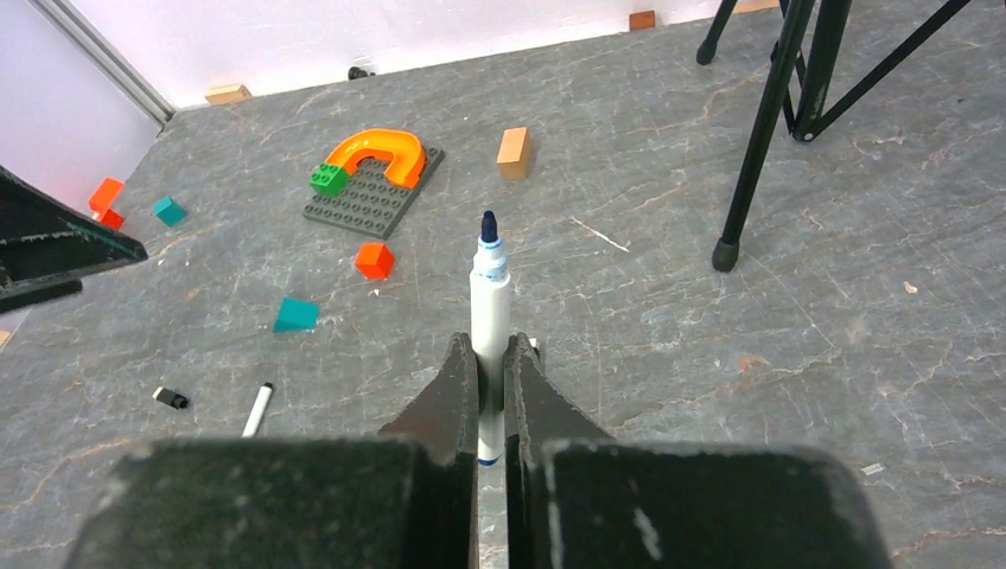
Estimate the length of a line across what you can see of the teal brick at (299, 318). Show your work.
Real size ≈ 3.7 cm
Edge pixels: (279, 314), (316, 323)
Size in the image = √((316 - 279)² + (323 - 314)²) = 38 px
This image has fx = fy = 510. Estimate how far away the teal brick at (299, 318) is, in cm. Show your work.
Depth = focal length × real size / size in the image = 510 × 3.7 / 38 = 49.7 cm
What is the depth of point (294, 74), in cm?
79.5
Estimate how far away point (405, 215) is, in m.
0.55
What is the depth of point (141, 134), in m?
0.88
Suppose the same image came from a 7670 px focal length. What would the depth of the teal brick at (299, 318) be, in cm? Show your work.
Depth = focal length × real size / size in the image = 7670 × 3.7 / 38 = 746.8 cm
